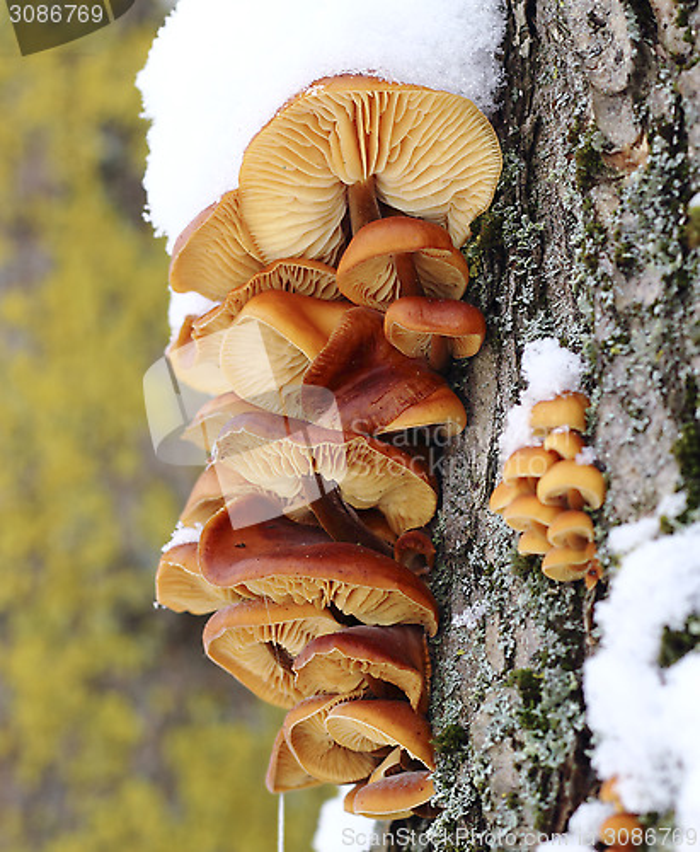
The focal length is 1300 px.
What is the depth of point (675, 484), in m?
0.241
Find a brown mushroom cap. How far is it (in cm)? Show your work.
Pixel: (365, 150)
Endpoints: (242, 188), (494, 137)
Size in pixels = √((494 − 242)² + (188 − 137)²) = 257 px
True size ≈ 5.8 cm
Depth = focal length × true size ÷ size in pixels = 1300 × 5.8 ÷ 257 = 29.3 cm
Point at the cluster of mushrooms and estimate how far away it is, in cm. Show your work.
Pixel: (331, 423)
Endpoints: (305, 786), (351, 75)
Size in pixels = √((351 − 305)² + (786 − 75)²) = 712 px
True size ≈ 16.1 cm
Depth = focal length × true size ÷ size in pixels = 1300 × 16.1 ÷ 712 = 29.4 cm
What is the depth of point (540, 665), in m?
0.258
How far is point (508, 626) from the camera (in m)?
0.271
